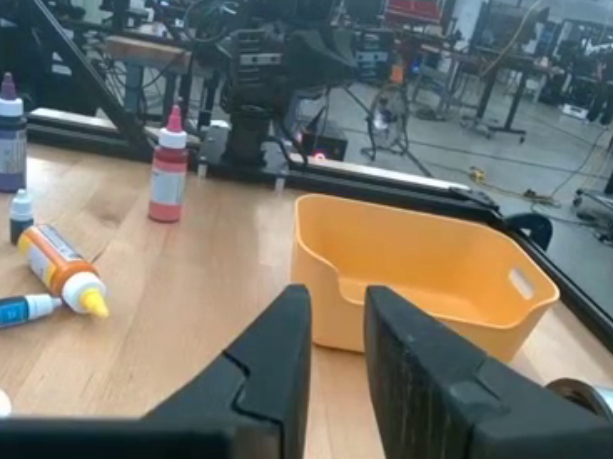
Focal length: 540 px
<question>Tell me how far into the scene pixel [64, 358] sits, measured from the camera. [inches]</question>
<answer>13.0 in.</answer>
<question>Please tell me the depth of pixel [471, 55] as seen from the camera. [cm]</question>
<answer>404.9 cm.</answer>
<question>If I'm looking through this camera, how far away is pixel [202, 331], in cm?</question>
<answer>39.2 cm.</answer>
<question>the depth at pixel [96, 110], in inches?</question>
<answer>31.4 in.</answer>
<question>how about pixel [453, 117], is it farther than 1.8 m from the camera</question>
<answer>Yes.</answer>
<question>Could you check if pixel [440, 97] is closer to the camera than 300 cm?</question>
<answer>No.</answer>
